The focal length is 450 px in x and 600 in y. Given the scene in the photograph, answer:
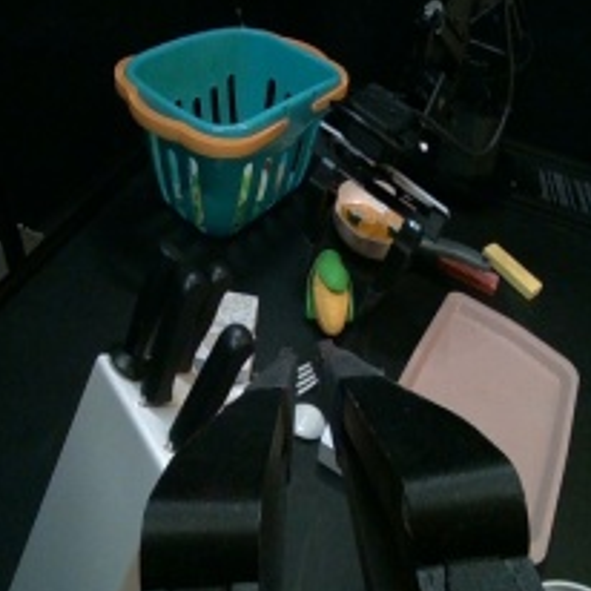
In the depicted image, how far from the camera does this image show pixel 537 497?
384 millimetres

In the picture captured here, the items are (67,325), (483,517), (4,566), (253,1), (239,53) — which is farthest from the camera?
(253,1)

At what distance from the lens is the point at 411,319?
50.3 centimetres

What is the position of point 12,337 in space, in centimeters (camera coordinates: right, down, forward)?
(-26.5, 2.9, 42.0)

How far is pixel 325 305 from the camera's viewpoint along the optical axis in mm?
450

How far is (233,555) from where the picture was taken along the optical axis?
69 millimetres

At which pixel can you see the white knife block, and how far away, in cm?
(93,500), 24.4 cm

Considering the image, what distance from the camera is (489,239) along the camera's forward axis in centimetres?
62.0

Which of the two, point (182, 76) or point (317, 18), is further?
point (317, 18)

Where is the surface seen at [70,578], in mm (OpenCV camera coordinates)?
(-126, 119, 251)

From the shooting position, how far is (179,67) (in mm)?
548

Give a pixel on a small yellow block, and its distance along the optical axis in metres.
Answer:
(514, 273), 0.569 metres

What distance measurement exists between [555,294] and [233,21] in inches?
24.24

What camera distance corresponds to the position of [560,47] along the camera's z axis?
722 mm

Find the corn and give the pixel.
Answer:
(331, 282)

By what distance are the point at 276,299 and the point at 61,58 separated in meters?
0.303

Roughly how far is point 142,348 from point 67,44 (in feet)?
1.206

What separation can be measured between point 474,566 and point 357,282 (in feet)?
1.521

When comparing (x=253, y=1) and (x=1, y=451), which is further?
(x=253, y=1)

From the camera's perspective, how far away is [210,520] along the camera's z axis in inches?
2.77
